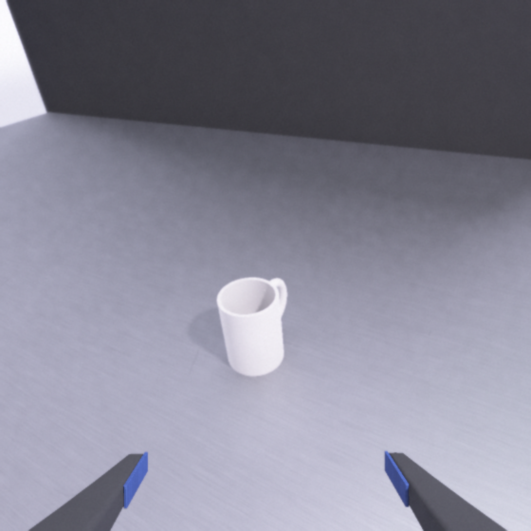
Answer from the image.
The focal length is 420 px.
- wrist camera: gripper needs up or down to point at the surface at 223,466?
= down
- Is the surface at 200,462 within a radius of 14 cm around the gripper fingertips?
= nope
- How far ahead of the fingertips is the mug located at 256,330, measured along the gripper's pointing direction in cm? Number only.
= 28.7
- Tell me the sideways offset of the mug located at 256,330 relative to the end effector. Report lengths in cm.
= left: 0.9
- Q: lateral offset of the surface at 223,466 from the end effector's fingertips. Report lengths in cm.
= left: 3.9
